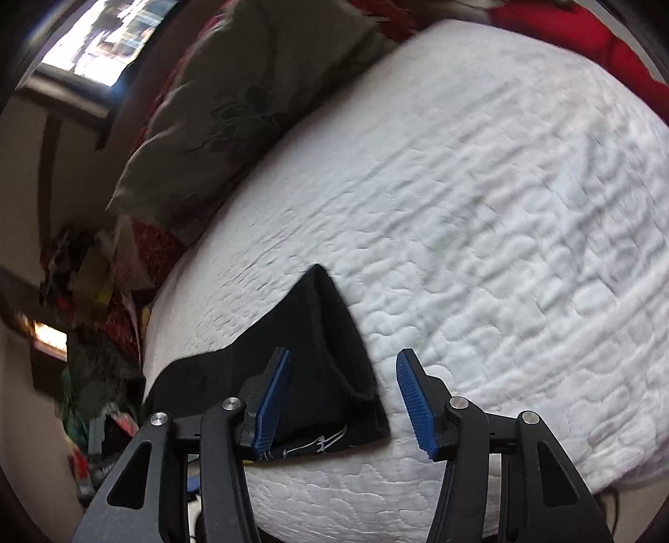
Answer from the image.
I want to know how far the mattress at (501, 230) is from the camera. [inches]
roughly 4.9 inches
depth of the pants at (330, 363)
[inches]
roughly 6.3 inches
Depth-wise, which is further back, pixel (374, 285) or pixel (418, 333)?
pixel (374, 285)
